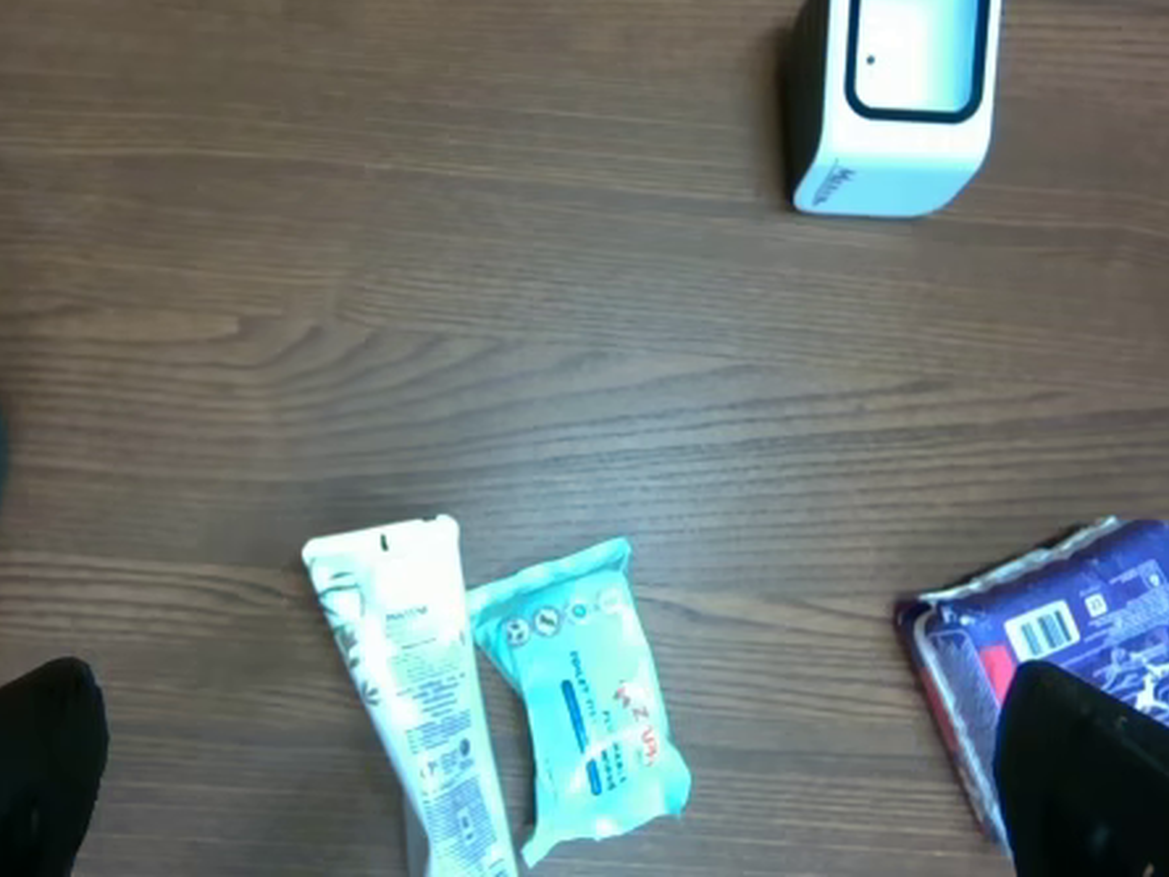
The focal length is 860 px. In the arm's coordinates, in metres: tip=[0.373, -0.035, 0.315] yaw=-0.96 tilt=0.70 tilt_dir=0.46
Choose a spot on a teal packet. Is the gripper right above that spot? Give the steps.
Teal packet: at (552, 615)
Going straight down, the gripper lands at: (452, 635)
Gap right in the image ≈ 0.046 m
Gap up in the image ≈ 0.009 m
Image right, in the arm's axes = (cos(yaw), sin(yaw)) = (cos(-0.96), sin(-0.96)) = (0.574, -0.819)
Image up, in the arm's axes = (-sin(yaw), cos(yaw)) = (0.819, 0.574)
Move = gap right × image right + gap up × image up = 0.046 × (0.574, -0.819) + 0.009 × (0.819, 0.574) = (0.034, -0.033) m
New position = tip + move = (0.373, -0.035) + (0.034, -0.033) = (0.407, -0.068) m
Length of the move = √(0.034² + (-0.033)²) = 0.047 m
Lined up (within 0.02 m)? 0.047 ≥ 0.02, so no
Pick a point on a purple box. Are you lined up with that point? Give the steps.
Purple box: at (1096, 605)
Going straight down, the gripper lands at: (452, 635)
Gap right in the image ≈ 0.291 m
Gap up in the image ≈ 0.015 m
Image right, in the arm's axes = (cos(yaw), sin(yaw)) = (cos(-0.96), sin(-0.96)) = (0.574, -0.819)
Image up, in the arm's axes = (-sin(yaw), cos(yaw)) = (0.819, 0.574)
Move = gap right × image right + gap up × image up = 0.291 × (0.574, -0.819) + 0.015 × (0.819, 0.574) = (0.179, -0.230) m
New position = tip + move = (0.373, -0.035) + (0.179, -0.230) = (0.552, -0.265) m
Length of the move = √(0.179² + (-0.230)²) = 0.291 m
Lined up (within 0.02 m)? 0.291 ≥ 0.02, so no
